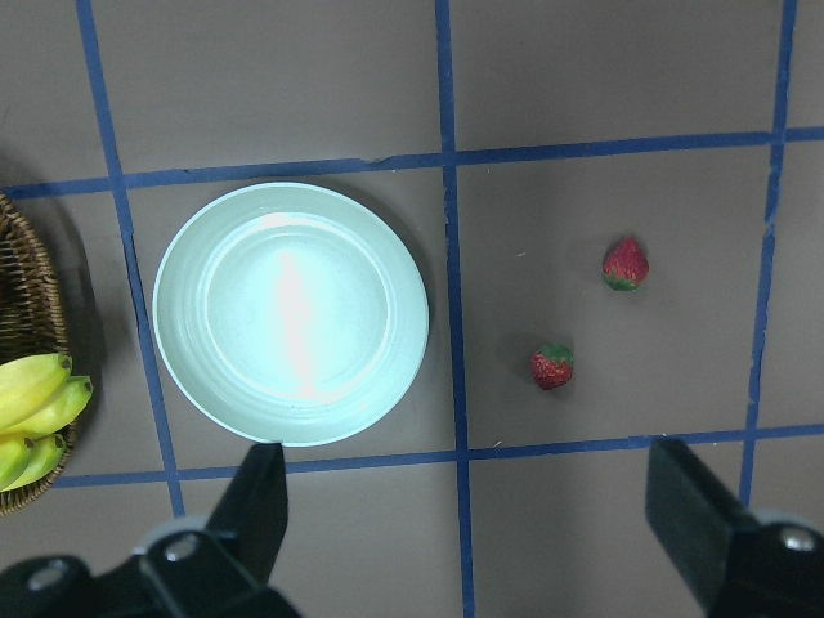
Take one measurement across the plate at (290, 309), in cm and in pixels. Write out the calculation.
Actual size ≈ 19.6 cm
Edges: (155, 294), (426, 333)
Size in pixels = sqrt((426 - 155)^2 + (333 - 294)^2) = 274 px
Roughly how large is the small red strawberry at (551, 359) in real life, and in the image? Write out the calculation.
Actual size ≈ 3.3 cm
Edges: (551, 344), (551, 388)
Size in pixels = 388 - 344 = 44 px
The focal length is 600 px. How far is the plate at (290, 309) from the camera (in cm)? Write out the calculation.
Distance from the camera = focal length * actual size / size in pixels = 600 * 19.6 / 274 = 42.9 cm
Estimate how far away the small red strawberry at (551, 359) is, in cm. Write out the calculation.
Distance from the camera = focal length * actual size / size in pixels = 600 * 3.3 / 44 = 45.0 cm
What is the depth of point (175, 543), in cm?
9.8
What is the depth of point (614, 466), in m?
0.503
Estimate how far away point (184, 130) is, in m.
0.422
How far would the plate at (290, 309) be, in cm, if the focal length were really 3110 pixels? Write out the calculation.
Distance from the camera = focal length * actual size / size in pixels = 3110 * 19.6 / 274 = 222.5 cm
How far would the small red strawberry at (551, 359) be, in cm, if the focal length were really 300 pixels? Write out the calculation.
Distance from the camera = focal length * actual size / size in pixels = 300 * 3.3 / 44 = 22.5 cm
